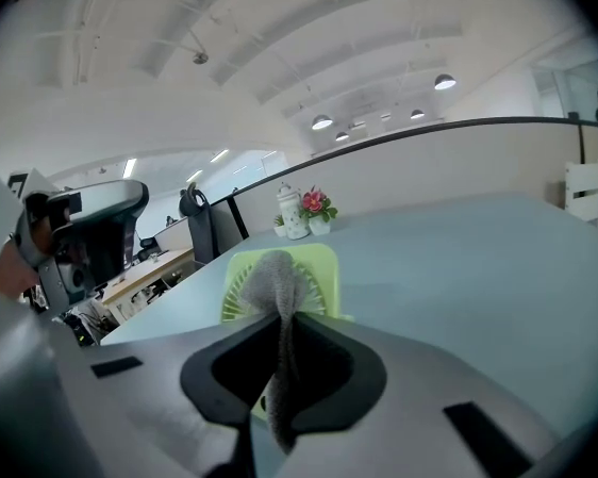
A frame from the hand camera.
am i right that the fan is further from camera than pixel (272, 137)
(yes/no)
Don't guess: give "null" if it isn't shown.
null
At what distance from the camera does the grey cloth appear? Give it in cm. Don't guess: give "null" if it isn't shown.
11 cm or so.
What's the straight distance from pixel (238, 104) over to pixel (247, 178)? Give it in cm.
Straight line: 243 cm.
